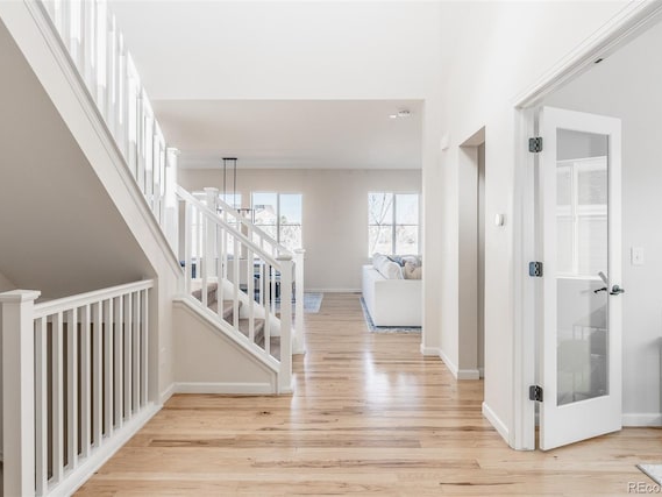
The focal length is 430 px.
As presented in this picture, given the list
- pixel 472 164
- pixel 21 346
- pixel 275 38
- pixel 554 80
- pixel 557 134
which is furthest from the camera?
pixel 275 38

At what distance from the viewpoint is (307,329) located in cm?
544

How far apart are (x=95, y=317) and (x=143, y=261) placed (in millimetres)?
482

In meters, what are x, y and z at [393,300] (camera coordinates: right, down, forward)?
(0.80, 0.67, 5.49)

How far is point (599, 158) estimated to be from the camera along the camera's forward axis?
2.50 m

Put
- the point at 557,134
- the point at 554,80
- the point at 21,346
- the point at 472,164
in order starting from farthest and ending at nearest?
1. the point at 472,164
2. the point at 557,134
3. the point at 554,80
4. the point at 21,346

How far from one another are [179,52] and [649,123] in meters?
3.98

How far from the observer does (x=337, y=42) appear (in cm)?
424

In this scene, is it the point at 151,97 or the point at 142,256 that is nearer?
the point at 142,256

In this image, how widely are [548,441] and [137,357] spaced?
2.46 m

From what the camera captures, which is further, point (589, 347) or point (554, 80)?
point (589, 347)

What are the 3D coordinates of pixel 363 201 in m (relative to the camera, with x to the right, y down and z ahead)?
(0.69, -0.98, 9.04)

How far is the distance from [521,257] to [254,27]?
3.42 meters

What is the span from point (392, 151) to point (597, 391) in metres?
5.17

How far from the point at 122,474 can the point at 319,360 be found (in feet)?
7.15

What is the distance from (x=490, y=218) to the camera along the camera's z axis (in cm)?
276

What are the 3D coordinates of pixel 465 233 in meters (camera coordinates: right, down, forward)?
(1.13, -0.13, 3.61)

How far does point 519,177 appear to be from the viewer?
92.5 inches

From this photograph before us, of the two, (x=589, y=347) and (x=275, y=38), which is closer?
(x=589, y=347)

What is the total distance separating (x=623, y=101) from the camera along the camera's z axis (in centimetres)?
267

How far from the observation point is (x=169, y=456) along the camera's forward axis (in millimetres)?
2272

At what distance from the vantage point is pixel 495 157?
267 cm

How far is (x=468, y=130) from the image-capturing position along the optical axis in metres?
3.27
